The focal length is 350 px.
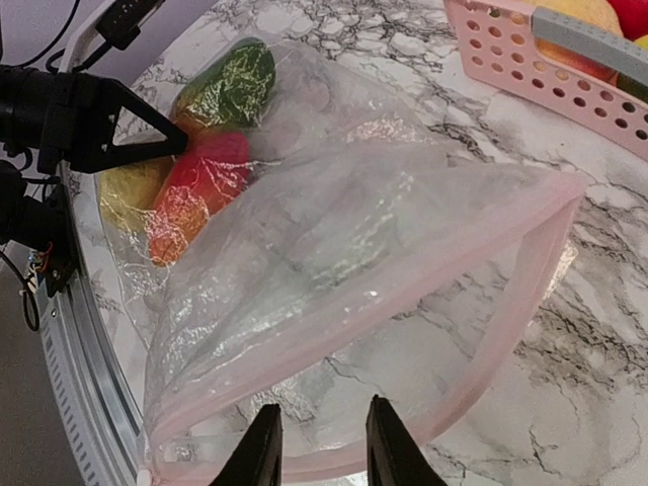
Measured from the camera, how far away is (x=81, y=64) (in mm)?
188

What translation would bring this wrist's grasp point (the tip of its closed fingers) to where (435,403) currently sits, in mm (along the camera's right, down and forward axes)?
(59, 33, 66)

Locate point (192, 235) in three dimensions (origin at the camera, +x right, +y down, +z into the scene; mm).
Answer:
(-86, -3, 233)

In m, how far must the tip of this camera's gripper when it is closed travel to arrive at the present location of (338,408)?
0.096

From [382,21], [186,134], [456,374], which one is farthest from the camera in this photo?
[382,21]

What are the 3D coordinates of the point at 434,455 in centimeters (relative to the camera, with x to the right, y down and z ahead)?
(6.1, 11.1, 15.0)

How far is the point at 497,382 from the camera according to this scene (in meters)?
0.151

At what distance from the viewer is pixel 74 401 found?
0.878 ft

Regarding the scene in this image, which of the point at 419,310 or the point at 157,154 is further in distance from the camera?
the point at 157,154

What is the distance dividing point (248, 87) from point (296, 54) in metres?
0.089

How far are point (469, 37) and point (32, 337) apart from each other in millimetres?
556

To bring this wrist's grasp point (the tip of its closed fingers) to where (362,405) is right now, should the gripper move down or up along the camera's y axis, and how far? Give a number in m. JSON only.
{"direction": "down", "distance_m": 0.039}

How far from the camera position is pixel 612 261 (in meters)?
0.144

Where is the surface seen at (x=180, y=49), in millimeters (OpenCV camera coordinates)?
(-201, -283, 437)

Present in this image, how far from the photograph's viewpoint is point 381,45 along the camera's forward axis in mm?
269

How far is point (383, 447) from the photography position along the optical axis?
0.237 feet

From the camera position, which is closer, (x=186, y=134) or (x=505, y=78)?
(x=505, y=78)

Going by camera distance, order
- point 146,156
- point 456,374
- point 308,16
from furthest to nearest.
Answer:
point 308,16
point 146,156
point 456,374

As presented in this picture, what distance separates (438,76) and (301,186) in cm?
13.5

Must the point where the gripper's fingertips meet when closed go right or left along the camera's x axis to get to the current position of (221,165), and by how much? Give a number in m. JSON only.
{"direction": "left", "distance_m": 0.069}

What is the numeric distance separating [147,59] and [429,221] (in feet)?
1.774

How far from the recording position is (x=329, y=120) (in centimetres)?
25.8

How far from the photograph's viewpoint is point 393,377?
0.572ft

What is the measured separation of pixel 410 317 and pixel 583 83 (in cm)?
16.9

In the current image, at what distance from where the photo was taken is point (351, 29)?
293 mm

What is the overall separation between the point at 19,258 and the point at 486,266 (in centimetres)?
63.5

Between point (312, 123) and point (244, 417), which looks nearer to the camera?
point (244, 417)
